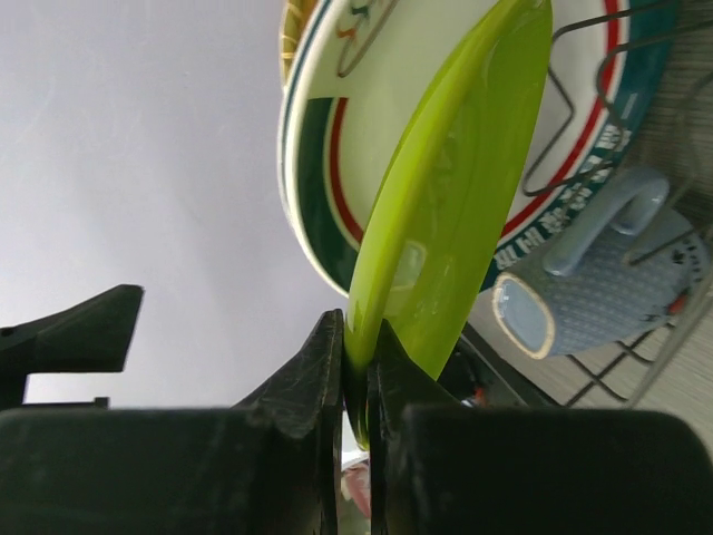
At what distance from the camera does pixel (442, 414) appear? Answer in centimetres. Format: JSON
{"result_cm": 3.4}

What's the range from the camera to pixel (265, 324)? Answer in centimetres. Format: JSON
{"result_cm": 79.9}

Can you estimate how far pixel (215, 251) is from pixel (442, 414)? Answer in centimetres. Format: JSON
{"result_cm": 70.6}

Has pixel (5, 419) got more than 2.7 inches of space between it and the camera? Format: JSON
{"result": false}

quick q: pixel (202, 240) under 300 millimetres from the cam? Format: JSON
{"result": false}

